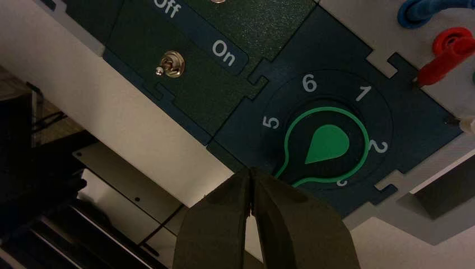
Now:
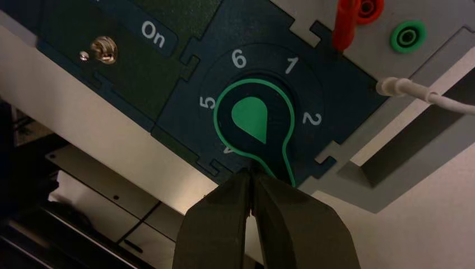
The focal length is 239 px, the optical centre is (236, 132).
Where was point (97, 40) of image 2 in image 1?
[168, 55]
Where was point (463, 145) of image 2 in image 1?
out of view
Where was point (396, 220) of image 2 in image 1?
[434, 249]
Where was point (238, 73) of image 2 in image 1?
[307, 96]
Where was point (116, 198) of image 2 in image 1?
[137, 199]
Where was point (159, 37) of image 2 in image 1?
[230, 56]
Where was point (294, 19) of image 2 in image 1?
[372, 50]
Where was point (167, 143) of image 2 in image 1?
[222, 158]
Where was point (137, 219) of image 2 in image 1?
[158, 223]
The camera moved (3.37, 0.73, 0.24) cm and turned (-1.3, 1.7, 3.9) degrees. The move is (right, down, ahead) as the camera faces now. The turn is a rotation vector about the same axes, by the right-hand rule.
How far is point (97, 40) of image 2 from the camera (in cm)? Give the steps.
Same point in image 1: (168, 55)
Lens distortion: small
With the camera's turn undone = (168, 55) rotated by (1.3, -1.7, -3.9) degrees = (154, 53)
Shift in x = 154 - 97 = 57 px
Pixels from centre = 154 - 236 = -82 px
Depth = (focal length · move right - pixels from centre · move ahead) / shift = (239 · 3.37 - (-82) · 0.24) / 57 = (805.43 - (-19.68)) / 57 = 825.11 / 57 = 14.5 cm
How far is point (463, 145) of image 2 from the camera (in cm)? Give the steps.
Same point in image 1: out of view, so can't triangulate
Estimated depth ≈ 12.1 cm
